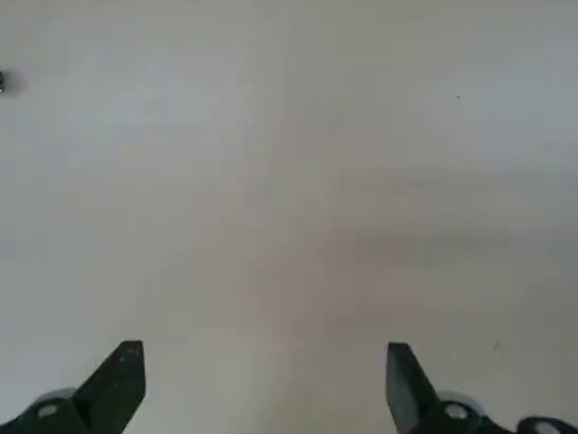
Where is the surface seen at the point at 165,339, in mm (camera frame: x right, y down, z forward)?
(-200, 199, 666)

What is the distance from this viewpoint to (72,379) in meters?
0.683

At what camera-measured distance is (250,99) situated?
0.597m

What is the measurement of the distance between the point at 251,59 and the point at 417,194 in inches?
12.31

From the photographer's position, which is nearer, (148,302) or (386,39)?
(386,39)

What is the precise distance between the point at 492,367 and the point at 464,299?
12.8cm

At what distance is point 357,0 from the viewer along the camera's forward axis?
57.0 cm

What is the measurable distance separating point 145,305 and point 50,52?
402 mm

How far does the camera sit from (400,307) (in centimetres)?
64.8

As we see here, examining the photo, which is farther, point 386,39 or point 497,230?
point 497,230

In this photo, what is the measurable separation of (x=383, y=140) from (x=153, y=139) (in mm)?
339

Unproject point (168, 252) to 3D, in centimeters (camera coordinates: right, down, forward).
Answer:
(-18.7, 5.5, 64.0)

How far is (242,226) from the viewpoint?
0.630 metres

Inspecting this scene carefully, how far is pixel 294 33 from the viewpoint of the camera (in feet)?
1.902

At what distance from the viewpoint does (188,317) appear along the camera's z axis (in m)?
0.659

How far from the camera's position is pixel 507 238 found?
0.625 metres

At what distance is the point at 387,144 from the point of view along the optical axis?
604mm

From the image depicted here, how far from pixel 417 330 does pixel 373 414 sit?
0.163 meters

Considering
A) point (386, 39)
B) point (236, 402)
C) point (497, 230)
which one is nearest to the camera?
point (386, 39)

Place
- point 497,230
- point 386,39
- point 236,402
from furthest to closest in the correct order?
point 236,402
point 497,230
point 386,39

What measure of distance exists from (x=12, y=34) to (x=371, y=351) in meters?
0.718

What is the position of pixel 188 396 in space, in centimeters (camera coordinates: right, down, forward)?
(-16.7, 29.8, 68.3)

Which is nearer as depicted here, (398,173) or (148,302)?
(398,173)
